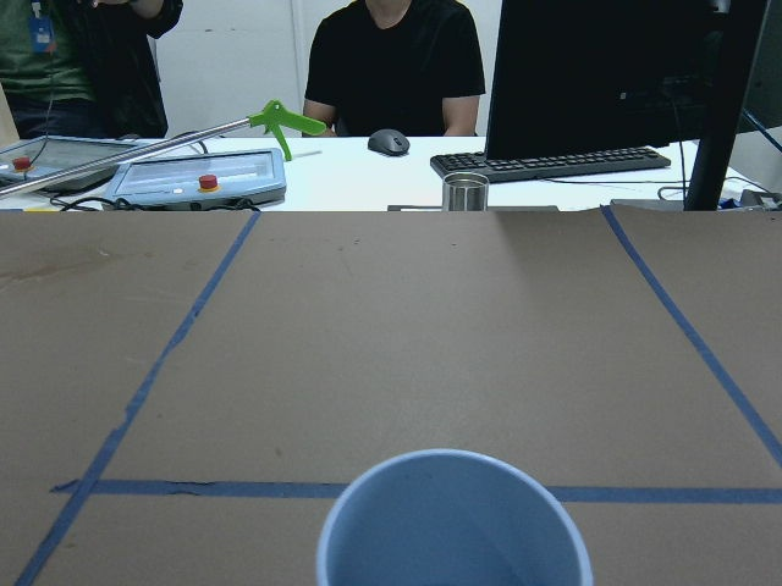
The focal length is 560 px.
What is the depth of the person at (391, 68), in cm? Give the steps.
True size: about 47.7 cm
Edges: (308, 68), (483, 68)
Apparent size = 483 - 308 = 175 px
Distance = focal length * true size / apparent size = 560 * 47.7 / 175 = 152.6 cm
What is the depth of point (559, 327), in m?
0.446
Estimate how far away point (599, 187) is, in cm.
100.0
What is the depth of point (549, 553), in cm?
18.1
